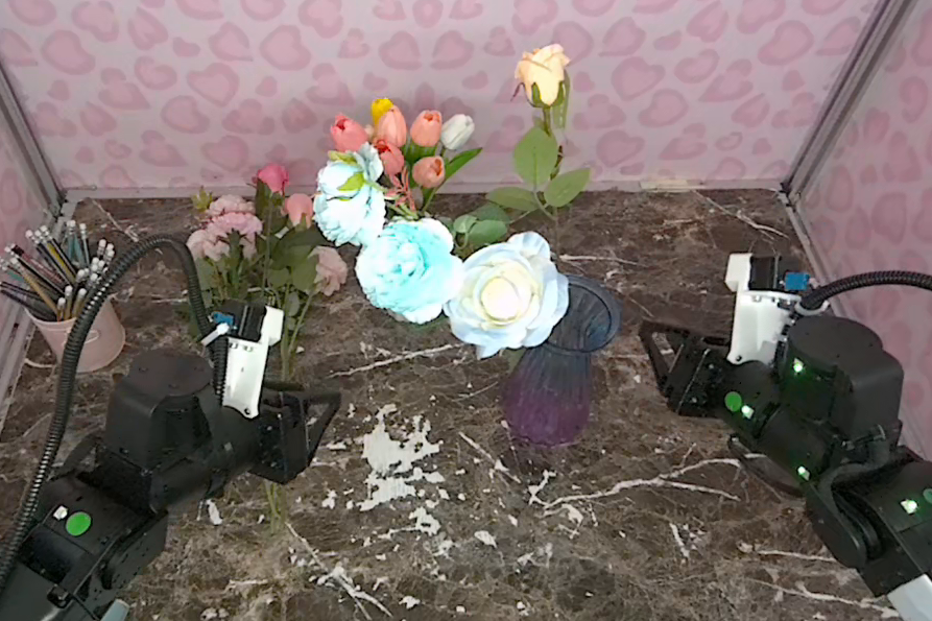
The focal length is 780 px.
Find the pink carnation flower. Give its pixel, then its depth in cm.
(233, 214), 107.9 cm
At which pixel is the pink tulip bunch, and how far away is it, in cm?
(417, 156), 83.3 cm
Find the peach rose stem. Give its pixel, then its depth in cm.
(542, 73), 73.9 cm
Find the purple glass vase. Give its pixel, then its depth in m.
(552, 421), 0.957 m
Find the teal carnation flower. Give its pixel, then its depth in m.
(410, 265), 0.554 m
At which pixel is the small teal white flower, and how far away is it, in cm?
(350, 198), 52.4 cm
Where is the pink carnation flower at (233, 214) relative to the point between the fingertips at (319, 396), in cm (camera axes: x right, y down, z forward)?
-14.9, -18.8, 35.2
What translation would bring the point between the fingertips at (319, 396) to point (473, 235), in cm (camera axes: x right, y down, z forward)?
12.9, -14.6, -12.0
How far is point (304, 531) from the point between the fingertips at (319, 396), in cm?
25.1
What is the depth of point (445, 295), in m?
0.569
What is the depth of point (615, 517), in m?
0.900
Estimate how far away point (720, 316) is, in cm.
108.2
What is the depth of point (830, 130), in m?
1.154
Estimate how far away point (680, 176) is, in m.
1.273
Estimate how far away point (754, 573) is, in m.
0.860
